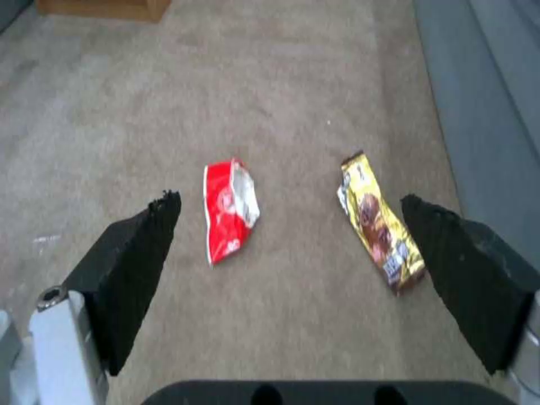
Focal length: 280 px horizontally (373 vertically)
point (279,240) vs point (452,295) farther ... point (279,240)
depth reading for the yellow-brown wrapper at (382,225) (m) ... 0.487
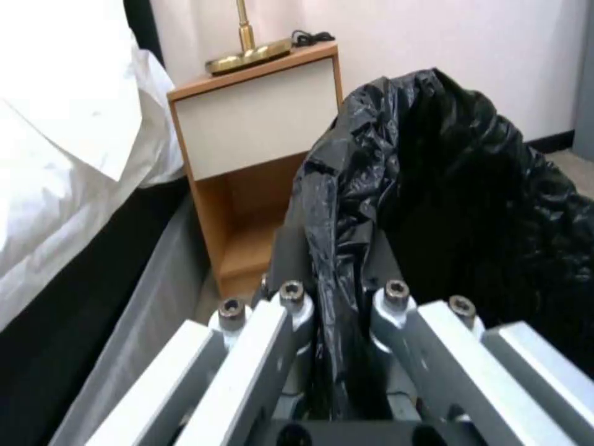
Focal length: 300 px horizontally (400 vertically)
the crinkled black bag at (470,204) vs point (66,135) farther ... point (66,135)
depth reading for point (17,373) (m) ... 0.358
